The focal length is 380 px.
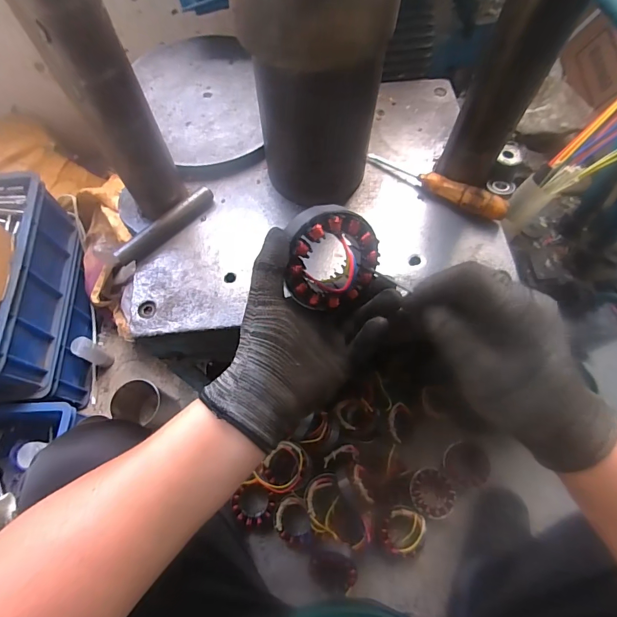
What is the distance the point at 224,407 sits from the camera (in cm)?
27.4

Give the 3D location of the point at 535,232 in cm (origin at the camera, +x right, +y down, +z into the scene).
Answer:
(34.0, -11.4, 57.2)

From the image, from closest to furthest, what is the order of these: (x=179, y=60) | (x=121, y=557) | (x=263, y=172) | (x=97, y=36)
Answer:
(x=121, y=557), (x=97, y=36), (x=263, y=172), (x=179, y=60)

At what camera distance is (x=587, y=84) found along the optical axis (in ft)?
2.605

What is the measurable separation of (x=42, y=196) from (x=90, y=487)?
65.7 centimetres

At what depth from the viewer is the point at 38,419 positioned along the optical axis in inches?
30.86

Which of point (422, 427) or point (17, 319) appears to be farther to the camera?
point (422, 427)

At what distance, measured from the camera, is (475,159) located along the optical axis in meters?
0.453

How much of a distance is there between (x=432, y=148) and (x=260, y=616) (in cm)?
59.6

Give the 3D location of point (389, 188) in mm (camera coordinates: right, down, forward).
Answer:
(107, -159, 505)

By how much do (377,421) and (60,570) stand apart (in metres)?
0.582

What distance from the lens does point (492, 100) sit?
1.295 feet

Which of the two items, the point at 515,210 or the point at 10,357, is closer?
the point at 515,210

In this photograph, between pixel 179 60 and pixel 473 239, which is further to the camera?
pixel 179 60

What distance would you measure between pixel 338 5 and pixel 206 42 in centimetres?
40.2

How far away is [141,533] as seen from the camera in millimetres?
254

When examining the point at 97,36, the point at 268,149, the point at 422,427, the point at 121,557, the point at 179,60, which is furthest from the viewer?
the point at 422,427

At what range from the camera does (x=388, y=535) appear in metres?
0.689

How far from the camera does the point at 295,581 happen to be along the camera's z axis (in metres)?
0.698

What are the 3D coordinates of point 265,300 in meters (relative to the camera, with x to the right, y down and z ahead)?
(-0.033, -0.006, 0.289)

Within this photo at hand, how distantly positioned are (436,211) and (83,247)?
2.385 feet

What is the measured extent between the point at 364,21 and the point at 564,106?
0.500 meters

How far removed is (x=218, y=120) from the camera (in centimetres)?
52.4
